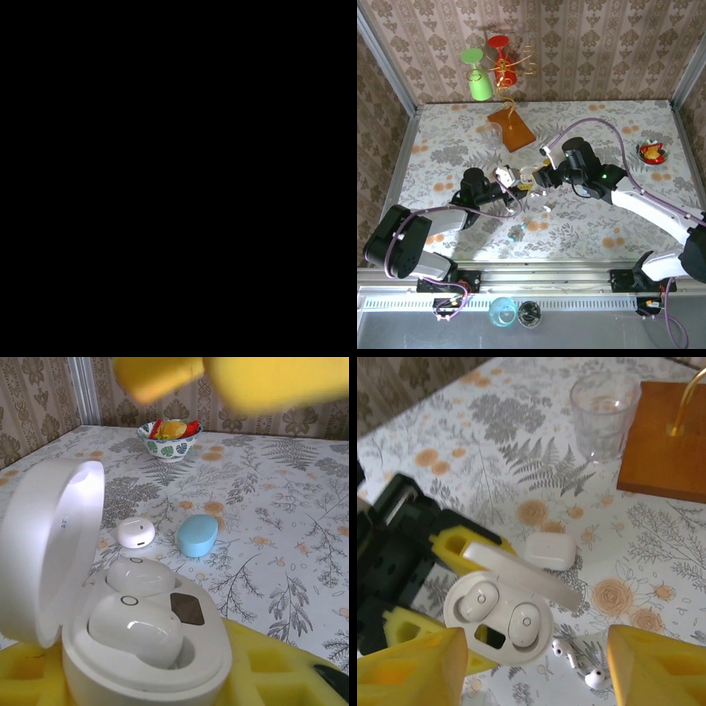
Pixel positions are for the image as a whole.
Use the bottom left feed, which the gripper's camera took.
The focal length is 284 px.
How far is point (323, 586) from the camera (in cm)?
27.7
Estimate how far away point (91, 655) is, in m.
0.054
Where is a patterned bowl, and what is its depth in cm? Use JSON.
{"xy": [169, 436], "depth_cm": 51.4}
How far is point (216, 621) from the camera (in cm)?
7.1
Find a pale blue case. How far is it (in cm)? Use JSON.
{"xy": [197, 535], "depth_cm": 31.6}
